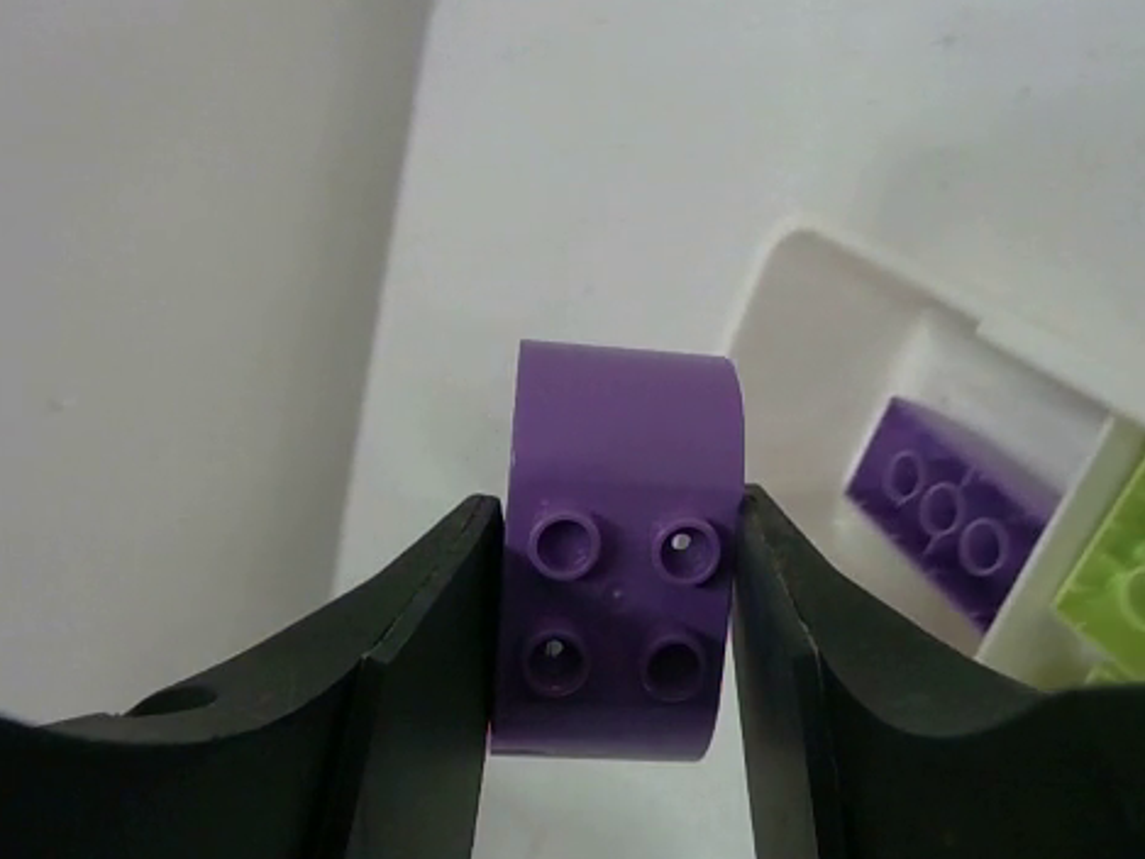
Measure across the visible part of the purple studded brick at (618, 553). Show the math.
True size ≈ 5.6 cm
Edges: (602, 755), (636, 352)
Apparent size = √((636 - 602)² + (755 - 352)²) = 404 px
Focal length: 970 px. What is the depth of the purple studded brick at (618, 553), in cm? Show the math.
Distance = focal length × true size / apparent size = 970 × 5.6 / 404 = 13.4 cm
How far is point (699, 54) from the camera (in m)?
0.375
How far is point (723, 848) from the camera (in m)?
0.315
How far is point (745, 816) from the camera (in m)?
0.308
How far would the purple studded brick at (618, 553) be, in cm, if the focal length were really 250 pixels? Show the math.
Distance = focal length × true size / apparent size = 250 × 5.6 / 404 = 3.5 cm
